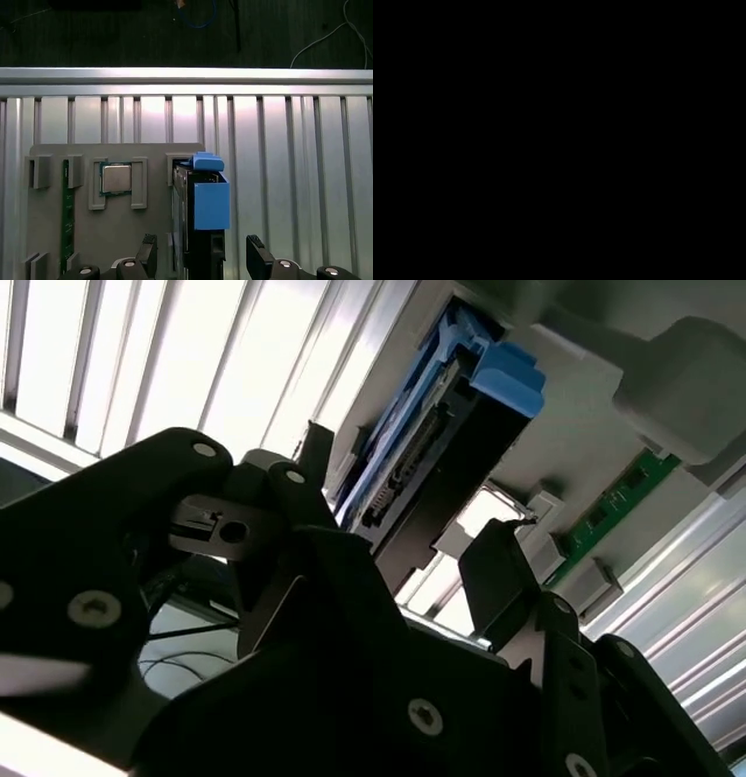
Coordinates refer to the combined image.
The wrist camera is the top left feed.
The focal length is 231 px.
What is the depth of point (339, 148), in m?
0.307
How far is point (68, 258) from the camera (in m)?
0.246
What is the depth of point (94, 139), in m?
0.278
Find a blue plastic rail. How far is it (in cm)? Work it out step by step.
Pixel: (210, 201)
Opposite edges: (194, 193), (229, 188)
Apparent span = √((229 - 194)² + (193 - 188)²) = 35 px
Actual span ≈ 2.1 cm
Depth = focal length · actual span / apparent span = 231 · 2.1 / 35 = 13.9 cm
